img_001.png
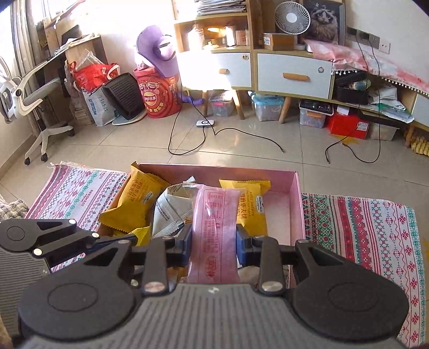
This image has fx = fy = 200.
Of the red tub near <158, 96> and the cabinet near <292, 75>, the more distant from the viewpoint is the red tub.
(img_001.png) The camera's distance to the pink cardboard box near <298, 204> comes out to 0.23 metres.
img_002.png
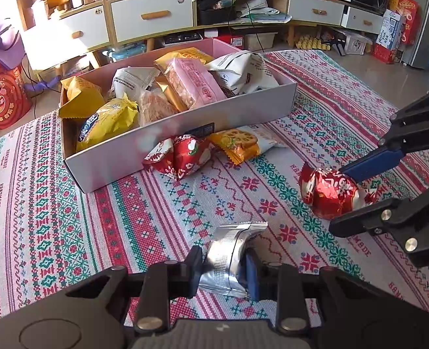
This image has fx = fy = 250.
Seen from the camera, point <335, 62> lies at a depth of 0.42 metres.
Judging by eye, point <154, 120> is 0.21 metres from the camera.
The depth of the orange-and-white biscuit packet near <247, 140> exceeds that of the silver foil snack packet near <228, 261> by 0.09 metres.
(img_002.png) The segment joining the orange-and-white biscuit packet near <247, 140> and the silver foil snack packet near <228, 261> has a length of 0.12 metres.
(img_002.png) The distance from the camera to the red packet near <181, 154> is 0.19 metres.
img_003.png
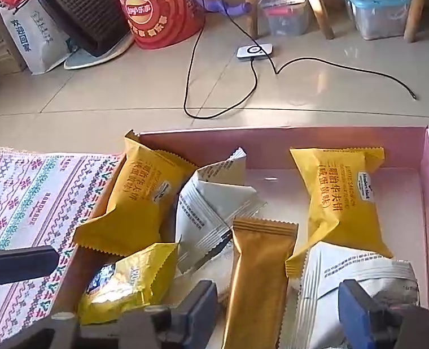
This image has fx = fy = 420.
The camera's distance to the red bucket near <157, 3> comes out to 1.21 metres.
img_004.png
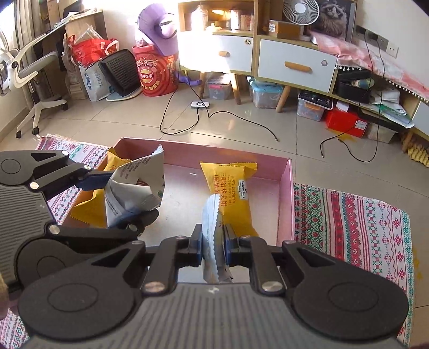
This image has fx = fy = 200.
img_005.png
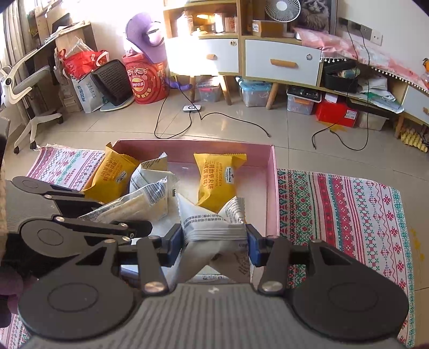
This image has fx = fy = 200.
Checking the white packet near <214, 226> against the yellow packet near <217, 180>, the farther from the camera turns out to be the yellow packet.
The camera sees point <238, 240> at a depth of 0.12 metres.
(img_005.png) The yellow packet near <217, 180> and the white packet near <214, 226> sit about 0.10 metres from each other.
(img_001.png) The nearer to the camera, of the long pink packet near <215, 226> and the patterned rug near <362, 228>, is the long pink packet.
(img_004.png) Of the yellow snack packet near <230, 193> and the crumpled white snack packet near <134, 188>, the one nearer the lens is the crumpled white snack packet.
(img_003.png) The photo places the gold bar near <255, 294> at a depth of 0.25 metres.
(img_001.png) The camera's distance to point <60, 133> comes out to 1.41 metres.
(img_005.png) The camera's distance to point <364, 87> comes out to 0.70 metres.
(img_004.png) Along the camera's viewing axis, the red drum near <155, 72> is 1.03 metres out.
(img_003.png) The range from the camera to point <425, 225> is 0.27 metres.
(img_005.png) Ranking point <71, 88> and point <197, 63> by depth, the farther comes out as point <71, 88>.
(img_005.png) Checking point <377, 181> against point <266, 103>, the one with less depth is point <377, 181>.
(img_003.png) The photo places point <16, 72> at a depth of 1.56 metres.
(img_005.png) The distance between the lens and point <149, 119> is 1.04 metres.
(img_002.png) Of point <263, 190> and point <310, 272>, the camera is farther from point <263, 190>.
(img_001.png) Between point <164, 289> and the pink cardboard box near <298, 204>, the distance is 0.21 metres.
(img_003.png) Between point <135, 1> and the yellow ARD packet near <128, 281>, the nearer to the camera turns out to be the yellow ARD packet near <128, 281>.
